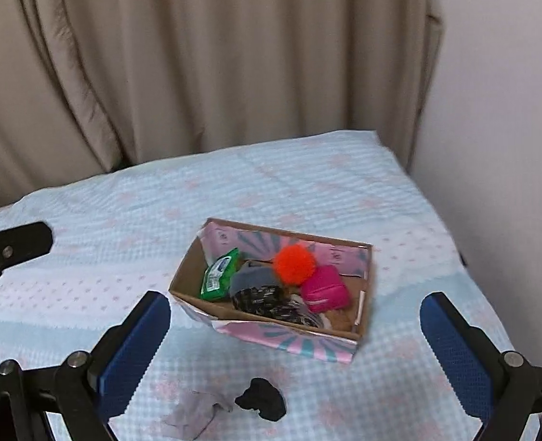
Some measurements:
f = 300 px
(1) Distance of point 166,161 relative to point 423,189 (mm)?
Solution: 842 mm
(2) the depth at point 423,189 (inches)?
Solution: 36.0 in
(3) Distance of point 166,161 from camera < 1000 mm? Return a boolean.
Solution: true
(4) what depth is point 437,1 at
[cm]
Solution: 55.6 cm
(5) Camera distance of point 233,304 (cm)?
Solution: 51.4 cm
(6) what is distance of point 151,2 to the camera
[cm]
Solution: 58.6 cm
